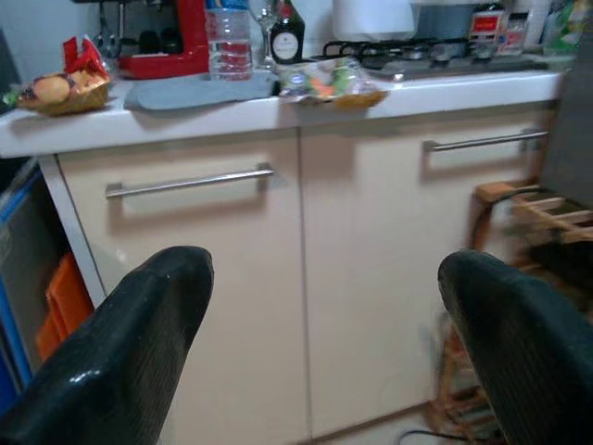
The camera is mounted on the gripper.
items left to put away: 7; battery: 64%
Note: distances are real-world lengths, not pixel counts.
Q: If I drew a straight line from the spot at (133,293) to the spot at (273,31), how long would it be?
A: 0.865 metres
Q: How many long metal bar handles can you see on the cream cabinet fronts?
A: There are two metal bar handles on the cabinet fronts.
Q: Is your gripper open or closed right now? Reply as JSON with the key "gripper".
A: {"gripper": "open"}
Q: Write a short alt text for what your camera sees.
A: A robot gripper's two dark fingers in front of cream kitchen cabinets, with a cluttered white countertop and a stovetop above.
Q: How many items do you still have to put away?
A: I still have 7 items to put away.
